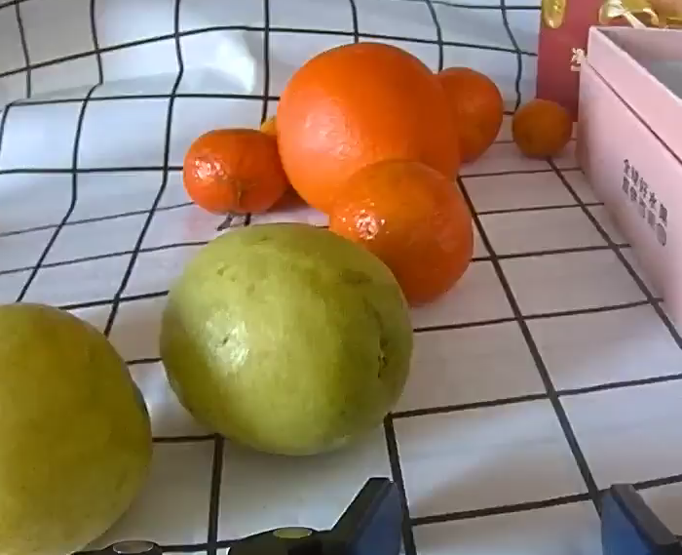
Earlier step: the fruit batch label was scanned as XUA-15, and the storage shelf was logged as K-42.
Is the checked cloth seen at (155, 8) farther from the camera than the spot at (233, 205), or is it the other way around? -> checked cloth seen at (155, 8)
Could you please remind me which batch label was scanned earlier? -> The batch label scanned earlier was XUA-15.
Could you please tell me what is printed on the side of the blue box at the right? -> The box is pink, with dark printed characters.
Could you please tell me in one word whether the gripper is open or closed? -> Open
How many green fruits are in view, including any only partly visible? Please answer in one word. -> Two
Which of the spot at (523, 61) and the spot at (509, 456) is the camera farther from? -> spot at (523, 61)
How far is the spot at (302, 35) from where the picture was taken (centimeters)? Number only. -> 36.6
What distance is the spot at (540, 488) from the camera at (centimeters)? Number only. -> 17.0
